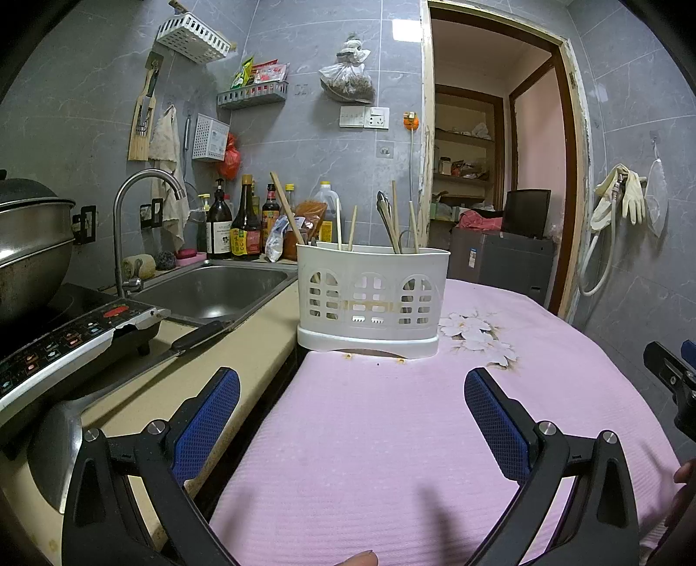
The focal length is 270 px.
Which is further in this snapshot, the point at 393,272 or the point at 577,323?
the point at 577,323

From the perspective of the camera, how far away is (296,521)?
0.11 m

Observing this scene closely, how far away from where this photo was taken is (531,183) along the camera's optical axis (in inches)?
54.70

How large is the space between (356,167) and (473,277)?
32.86 inches

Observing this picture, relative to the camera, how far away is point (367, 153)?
0.82 m

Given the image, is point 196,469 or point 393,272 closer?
point 196,469

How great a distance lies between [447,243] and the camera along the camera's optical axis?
6.800 feet

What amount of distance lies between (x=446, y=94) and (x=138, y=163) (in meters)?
2.23

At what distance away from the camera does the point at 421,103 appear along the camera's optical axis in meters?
0.74

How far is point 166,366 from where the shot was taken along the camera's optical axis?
9.36 inches

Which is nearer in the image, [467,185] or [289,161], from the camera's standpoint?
[289,161]

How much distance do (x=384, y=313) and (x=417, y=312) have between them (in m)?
0.04

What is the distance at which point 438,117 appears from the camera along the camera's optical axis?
1814mm

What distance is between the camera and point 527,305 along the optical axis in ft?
1.72

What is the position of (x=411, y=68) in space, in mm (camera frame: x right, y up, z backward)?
(225, 819, -691)

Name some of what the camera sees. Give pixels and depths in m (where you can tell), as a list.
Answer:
- white utensil holder (372, 300): 0.300 m
- spatula (191, 342): 0.257 m
- cooker (65, 340)
- metal utensil (386, 217): 0.321 m
- ladle (57, 443)
- pink cloth (391, 456): 0.169 m

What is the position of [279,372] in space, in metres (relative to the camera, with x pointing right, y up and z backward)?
(-0.081, -0.091, -0.294)

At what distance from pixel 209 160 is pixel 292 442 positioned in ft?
2.96
